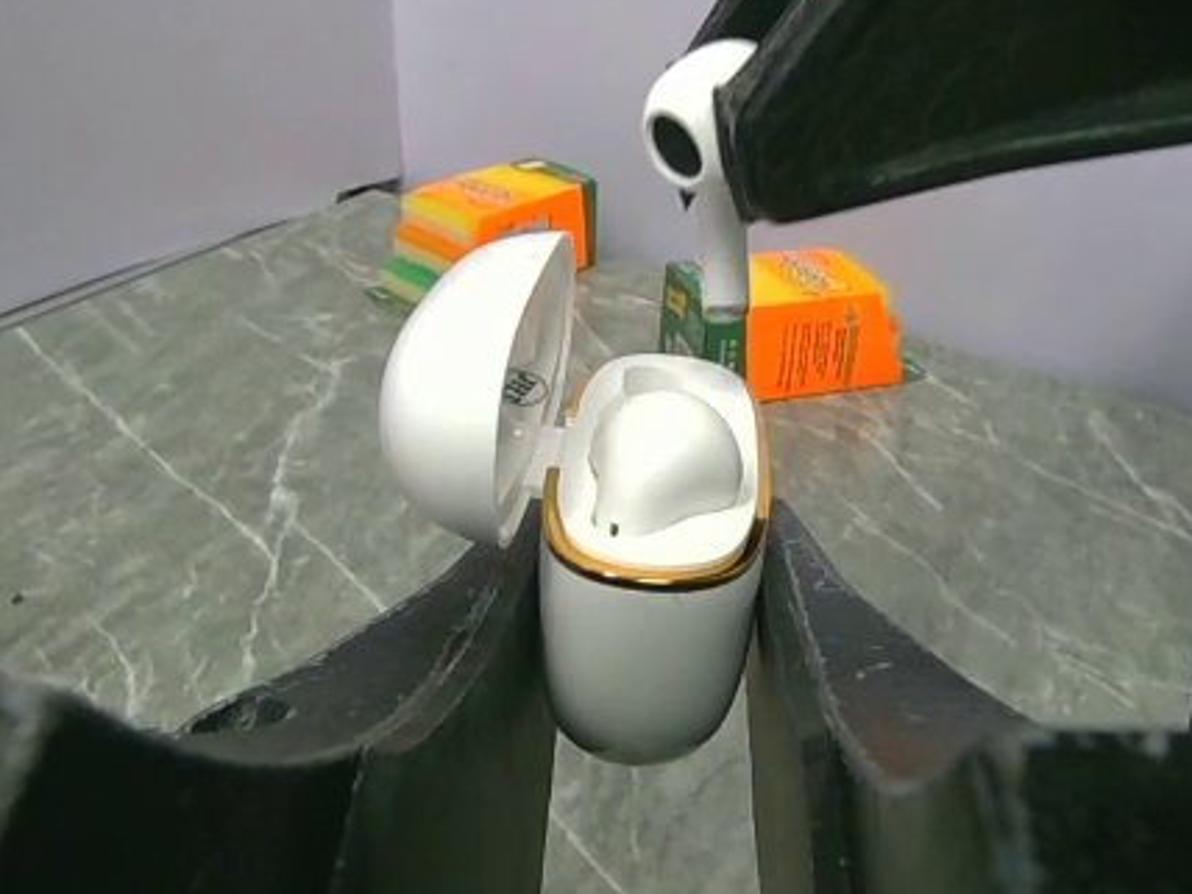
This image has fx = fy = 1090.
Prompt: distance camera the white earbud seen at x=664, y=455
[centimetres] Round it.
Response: Its depth is about 11 cm.

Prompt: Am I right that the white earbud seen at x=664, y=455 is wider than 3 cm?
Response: nope

